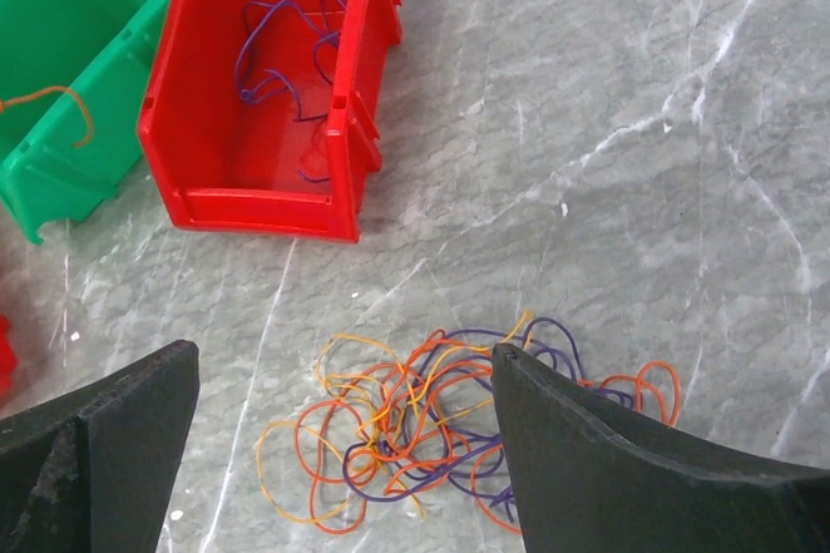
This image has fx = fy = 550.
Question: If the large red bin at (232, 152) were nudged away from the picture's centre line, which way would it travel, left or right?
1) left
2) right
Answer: 1

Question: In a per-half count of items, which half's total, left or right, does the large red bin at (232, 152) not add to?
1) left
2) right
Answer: 2

